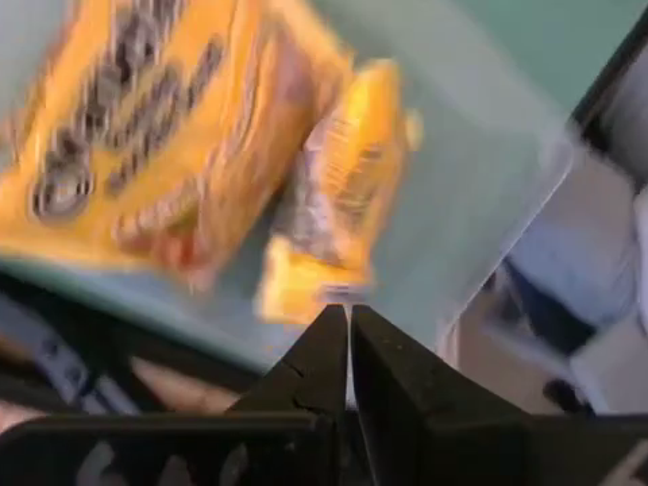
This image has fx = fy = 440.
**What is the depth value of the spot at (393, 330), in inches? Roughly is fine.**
~4 in

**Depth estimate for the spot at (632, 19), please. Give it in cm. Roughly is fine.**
~30 cm

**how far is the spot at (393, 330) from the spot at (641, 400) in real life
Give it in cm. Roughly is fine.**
~64 cm

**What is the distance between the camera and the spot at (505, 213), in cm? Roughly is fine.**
~33 cm

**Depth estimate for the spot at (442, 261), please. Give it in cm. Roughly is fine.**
~32 cm

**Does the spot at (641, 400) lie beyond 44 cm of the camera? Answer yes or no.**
yes

